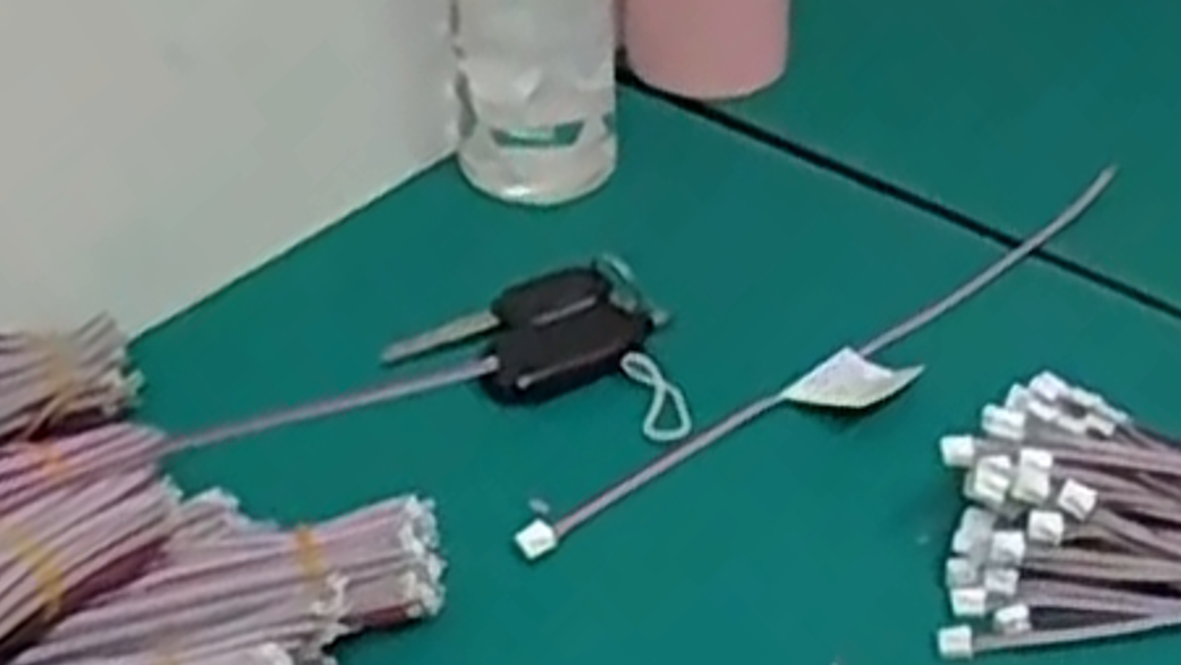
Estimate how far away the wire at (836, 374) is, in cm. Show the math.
Endpoints: (514, 548), (1116, 178)
True size: about 24.0 cm
Size in the image = sqrt((1116 - 514)^2 + (548 - 178)^2) = 707 px
Focal length: about 1840 px
Distance from the camera = focal length * true size / size in the image = 1840 * 24.0 / 707 = 62.5 cm
